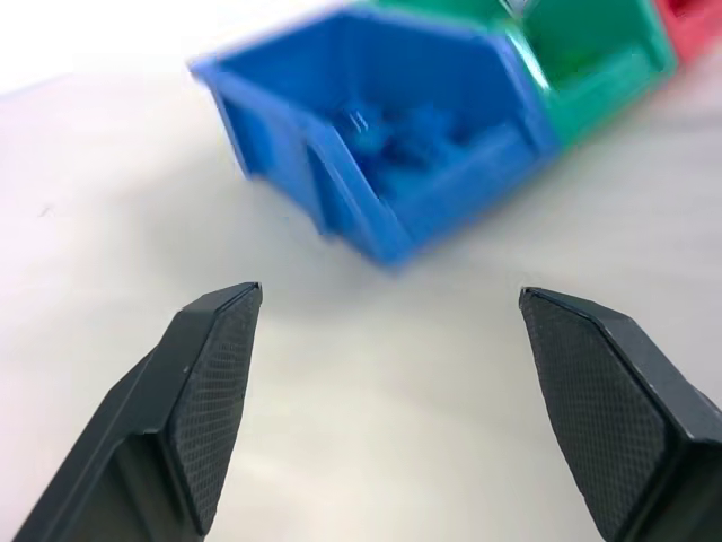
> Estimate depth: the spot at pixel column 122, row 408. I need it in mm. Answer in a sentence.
The estimated depth of the spot at pixel column 122, row 408 from the camera is 61 millimetres.
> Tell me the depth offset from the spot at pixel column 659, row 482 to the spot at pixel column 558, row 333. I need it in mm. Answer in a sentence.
The depth of the spot at pixel column 558, row 333 exceeds that of the spot at pixel column 659, row 482 by 26 millimetres.
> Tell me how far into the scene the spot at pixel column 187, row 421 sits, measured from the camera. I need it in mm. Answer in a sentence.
Along the camera's viewing axis, the spot at pixel column 187, row 421 is 62 millimetres out.
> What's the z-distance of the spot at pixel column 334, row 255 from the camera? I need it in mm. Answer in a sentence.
The spot at pixel column 334, row 255 is at a depth of 246 millimetres.
